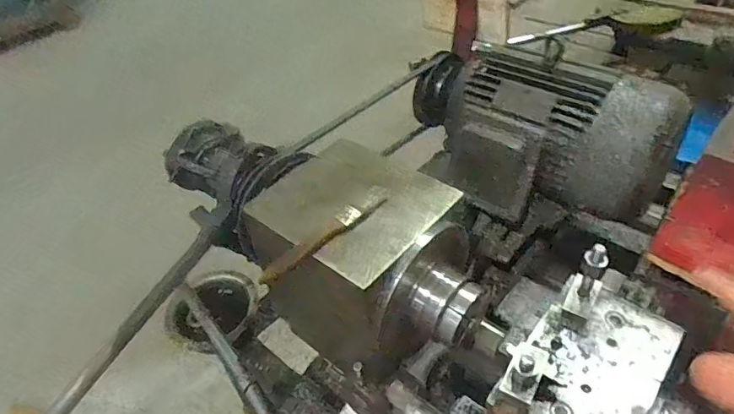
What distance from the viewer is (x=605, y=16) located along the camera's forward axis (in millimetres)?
1209

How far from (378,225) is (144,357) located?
4.366 feet

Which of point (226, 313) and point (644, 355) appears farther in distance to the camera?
point (226, 313)

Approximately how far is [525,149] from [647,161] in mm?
146

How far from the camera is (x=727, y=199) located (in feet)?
1.531

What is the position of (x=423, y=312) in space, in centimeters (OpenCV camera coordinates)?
(5.5, 10.1, 47.2)

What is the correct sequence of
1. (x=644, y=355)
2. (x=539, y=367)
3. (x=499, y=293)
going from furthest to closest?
(x=499, y=293)
(x=644, y=355)
(x=539, y=367)

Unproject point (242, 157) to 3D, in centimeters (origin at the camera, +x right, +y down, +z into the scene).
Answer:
(-15.6, -6.2, 61.8)

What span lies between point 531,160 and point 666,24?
823 mm

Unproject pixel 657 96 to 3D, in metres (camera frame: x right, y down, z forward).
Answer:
(0.370, -0.140, 0.627)

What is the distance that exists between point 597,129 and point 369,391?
0.434 metres

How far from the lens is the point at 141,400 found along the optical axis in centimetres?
156.8

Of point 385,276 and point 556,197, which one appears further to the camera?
point 556,197

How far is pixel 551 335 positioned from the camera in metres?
0.487

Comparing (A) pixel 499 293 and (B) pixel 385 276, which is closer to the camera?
(B) pixel 385 276

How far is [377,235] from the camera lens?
18.42 inches

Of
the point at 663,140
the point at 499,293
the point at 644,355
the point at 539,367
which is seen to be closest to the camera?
the point at 539,367

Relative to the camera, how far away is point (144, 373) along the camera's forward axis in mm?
1539

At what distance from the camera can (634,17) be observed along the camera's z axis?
1.201m

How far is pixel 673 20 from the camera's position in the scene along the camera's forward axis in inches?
46.11

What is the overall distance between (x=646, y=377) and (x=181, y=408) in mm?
1353

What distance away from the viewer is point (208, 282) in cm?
75.3

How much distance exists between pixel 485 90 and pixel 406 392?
436mm
